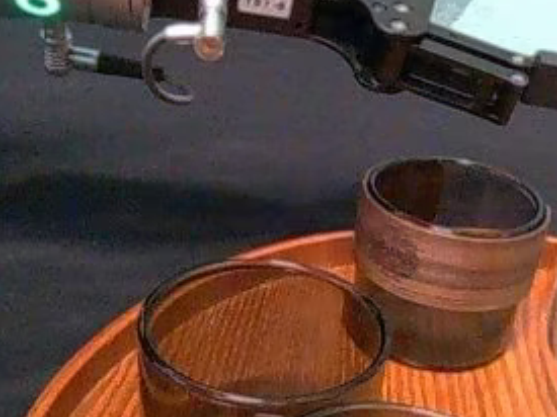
What's the camera's distance to the surface at 377,201, in mm? Format: JSON
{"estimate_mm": 290}
Where along the depth axis is the surface at 171,120, counting from the camera, in mm? Format: JSON
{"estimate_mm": 527}
What's the camera's distance to the surface at 5,195, in mm? Format: JSON
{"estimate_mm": 419}
Determine whether the surface at 408,387 or the surface at 45,126 is closer to the camera. Format: JSON
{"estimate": "surface at 408,387"}
Which of the surface at 422,284 and the surface at 191,274 is at the greater distance from the camera? Format: JSON
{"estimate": "surface at 422,284"}
